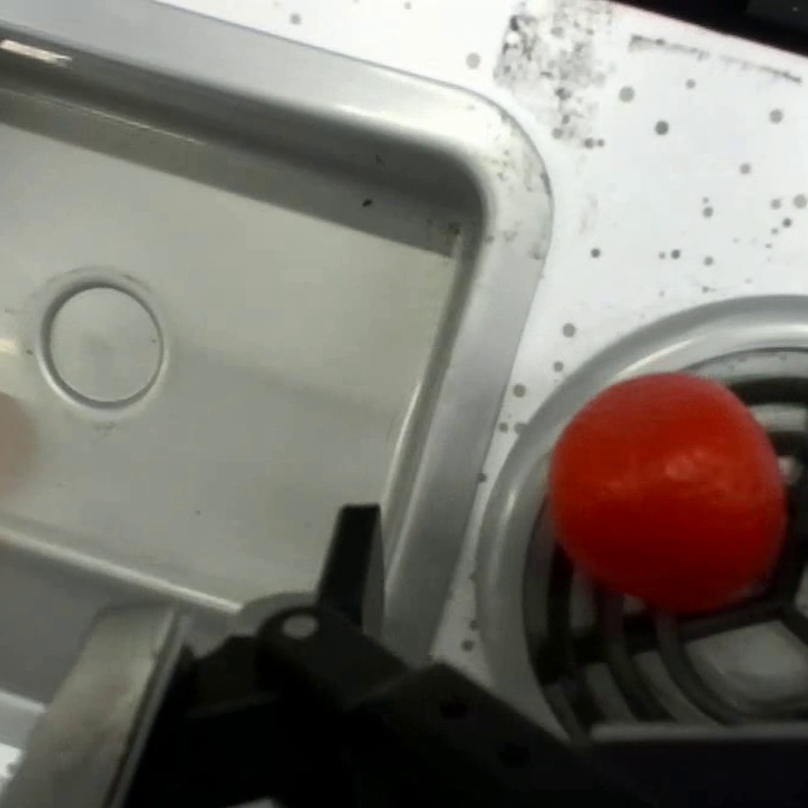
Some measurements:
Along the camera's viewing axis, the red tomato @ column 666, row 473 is 7 inches out.
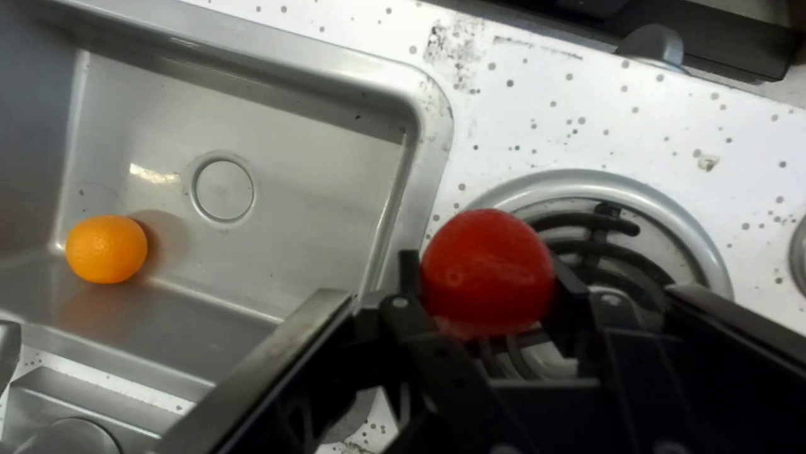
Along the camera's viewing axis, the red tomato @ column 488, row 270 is 5 inches out.
